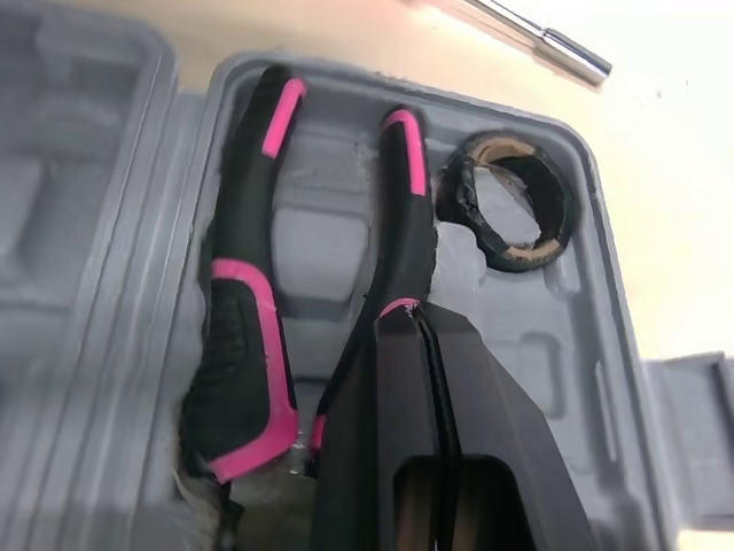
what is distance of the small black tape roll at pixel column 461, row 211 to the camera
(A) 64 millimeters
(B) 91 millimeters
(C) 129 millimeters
C
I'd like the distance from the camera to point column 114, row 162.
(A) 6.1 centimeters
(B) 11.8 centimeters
B
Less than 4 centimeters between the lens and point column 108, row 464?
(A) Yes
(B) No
B
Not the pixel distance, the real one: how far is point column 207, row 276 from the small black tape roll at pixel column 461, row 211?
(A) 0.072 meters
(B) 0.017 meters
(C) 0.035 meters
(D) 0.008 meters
A
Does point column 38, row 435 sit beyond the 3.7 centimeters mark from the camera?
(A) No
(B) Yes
B
